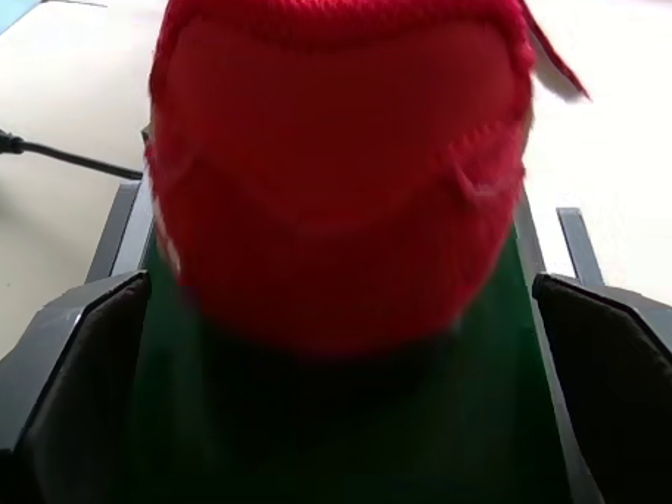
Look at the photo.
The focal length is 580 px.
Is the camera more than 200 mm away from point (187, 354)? No.
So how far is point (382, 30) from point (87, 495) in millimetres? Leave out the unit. 66
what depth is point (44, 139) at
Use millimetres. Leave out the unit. 254
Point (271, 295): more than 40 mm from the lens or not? Yes.
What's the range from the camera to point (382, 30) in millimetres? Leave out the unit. 67
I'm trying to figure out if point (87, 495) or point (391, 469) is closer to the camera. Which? point (87, 495)
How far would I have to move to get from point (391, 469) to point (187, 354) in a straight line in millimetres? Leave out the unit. 44
